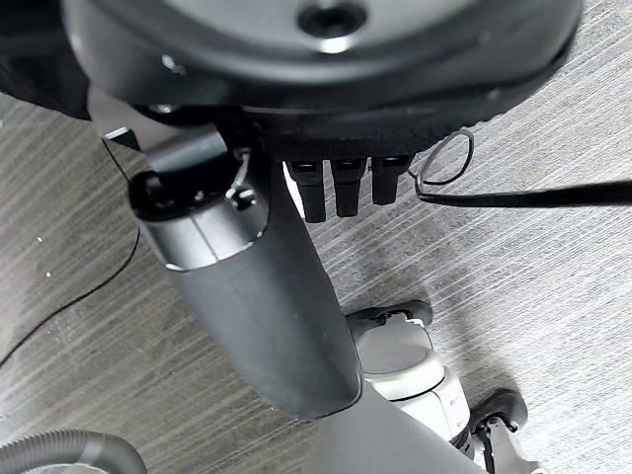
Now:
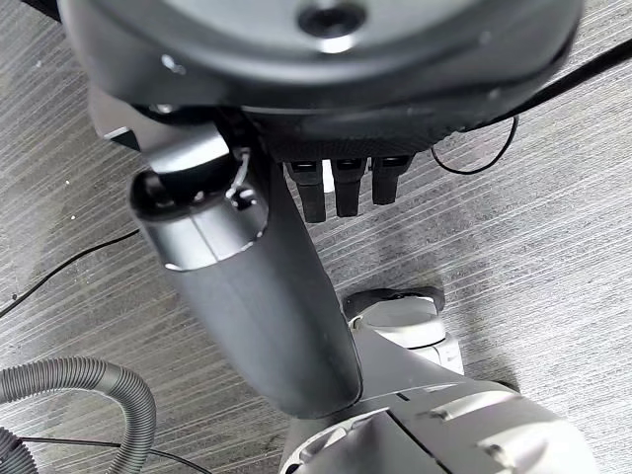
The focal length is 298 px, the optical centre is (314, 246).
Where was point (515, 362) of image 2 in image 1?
[513, 367]
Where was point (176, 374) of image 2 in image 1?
[170, 425]
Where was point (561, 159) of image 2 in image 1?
[524, 158]
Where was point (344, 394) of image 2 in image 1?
on the gripper
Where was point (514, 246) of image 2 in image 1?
[492, 249]
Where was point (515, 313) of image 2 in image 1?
[504, 316]
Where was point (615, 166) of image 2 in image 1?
[578, 157]
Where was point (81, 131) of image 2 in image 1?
[48, 186]
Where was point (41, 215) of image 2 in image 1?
[17, 276]
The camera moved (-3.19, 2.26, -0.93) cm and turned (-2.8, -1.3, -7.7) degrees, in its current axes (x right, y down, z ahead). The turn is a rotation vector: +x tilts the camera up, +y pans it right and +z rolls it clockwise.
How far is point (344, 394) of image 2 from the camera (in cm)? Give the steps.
In image 1: it moves with the camera, so can't triangulate
Estimated depth ≈ 10.5 cm
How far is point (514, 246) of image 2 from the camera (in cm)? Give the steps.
In image 1: (492, 249)
Lens distortion: small
With the camera's turn undone = (492, 249) rotated by (2.8, 1.3, 7.7) degrees = (500, 259)
Shift in x = 500 - 514 = -14 px
Pixels from centre = 500 - 314 = 186 px
Depth = (focal length · move right - pixels from centre · move ahead) / shift = (298 · (-3.19) - 186 · (-0.93)) / (-14) = (-950.62 - (-172.98)) / (-14) = -777.64 / (-14) = 55.5 cm
